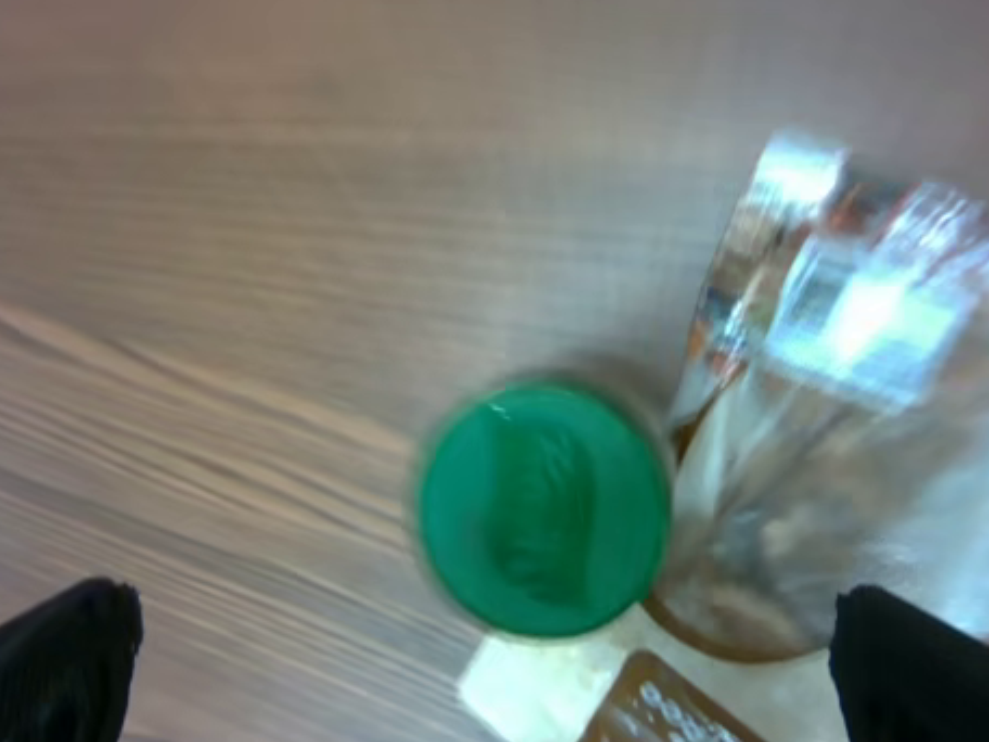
The barcode label @ (864, 330) has a depth from the camera of 0.205 m.
The green-lidded bottle has a depth from the camera of 0.169 m.
The breadth of the green-lidded bottle is about 0.062 m.
